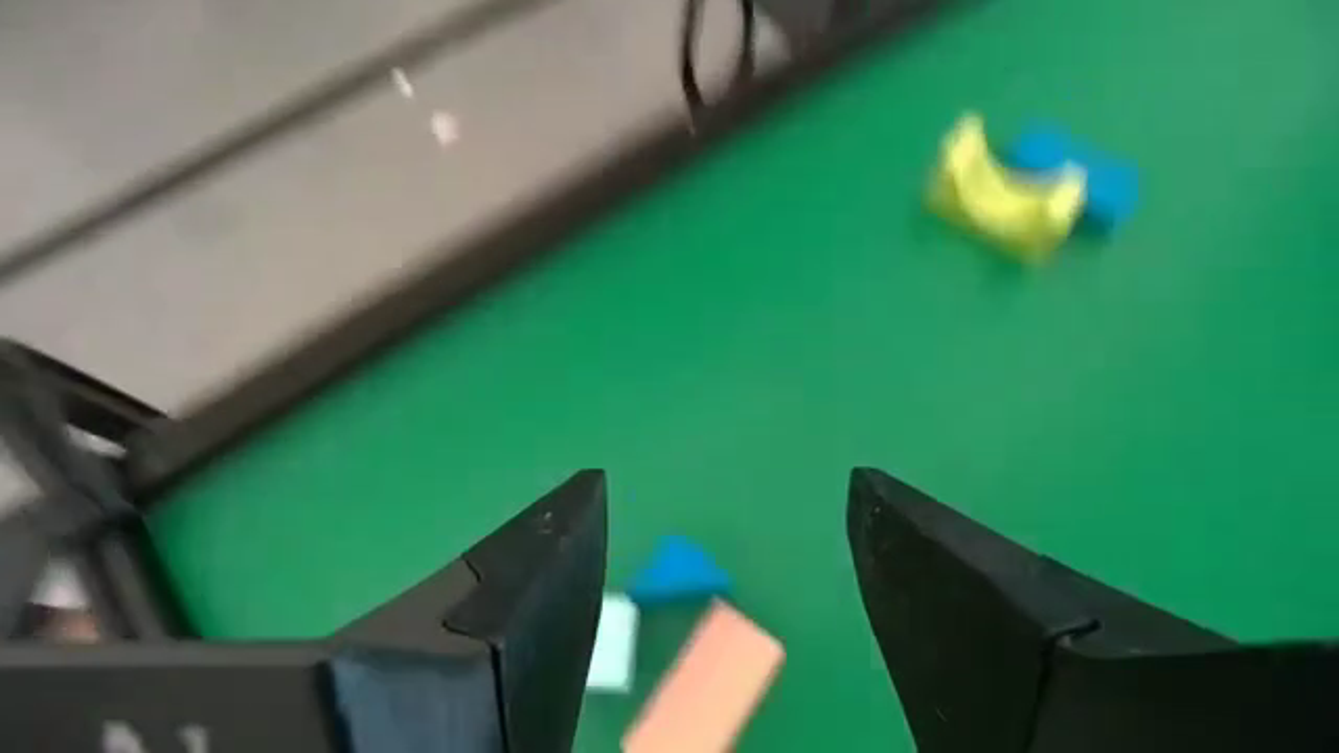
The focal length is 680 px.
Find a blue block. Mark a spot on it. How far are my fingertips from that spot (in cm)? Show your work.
Where the fingertips would meet: pixel (737, 501), depth ≈ 11.0 cm
Blue block: pixel (681, 576), depth ≈ 25.3 cm
Forward = object depth − fingertip depth = 25.3 − 11.0 = 14.3 cm
Right of the fingertips ≈ -0.8 cm
Down from the fingertips ≈ 5.3 cm
Straight-line distance = √(forward² + right² + down²) = √(14.3² + (-0.8)² + 5.3²) = 15.3 cm
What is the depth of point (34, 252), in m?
1.303
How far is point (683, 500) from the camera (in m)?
0.267
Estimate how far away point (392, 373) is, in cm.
28.6
